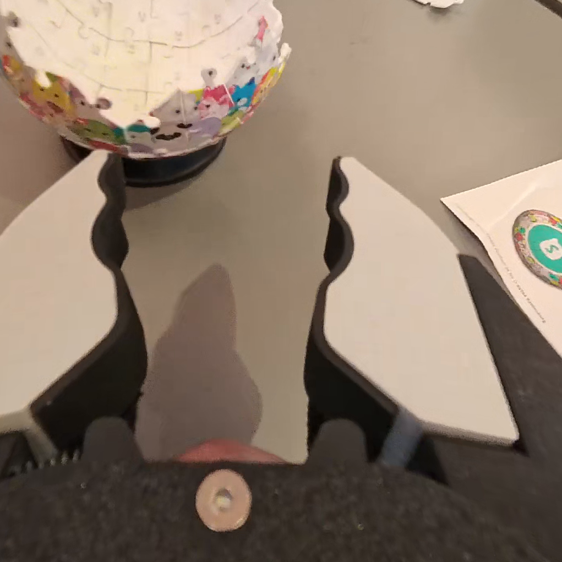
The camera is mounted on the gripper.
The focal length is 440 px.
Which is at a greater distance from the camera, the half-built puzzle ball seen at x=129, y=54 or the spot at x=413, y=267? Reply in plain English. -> Looking at the half-built puzzle ball seen at x=129, y=54 and the spot at x=413, y=267, the one further back is the half-built puzzle ball seen at x=129, y=54.
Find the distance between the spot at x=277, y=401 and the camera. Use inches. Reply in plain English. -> The camera is separated from the spot at x=277, y=401 by 7 in.
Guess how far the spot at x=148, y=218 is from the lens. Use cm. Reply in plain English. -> The camera sees the spot at x=148, y=218 at a depth of 20 cm.
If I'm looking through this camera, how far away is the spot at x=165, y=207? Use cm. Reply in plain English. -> The spot at x=165, y=207 is at a depth of 21 cm.
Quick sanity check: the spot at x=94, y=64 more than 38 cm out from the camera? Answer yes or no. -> No
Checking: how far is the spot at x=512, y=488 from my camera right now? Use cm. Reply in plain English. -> The estimated depth of the spot at x=512, y=488 from the camera is 6 cm.
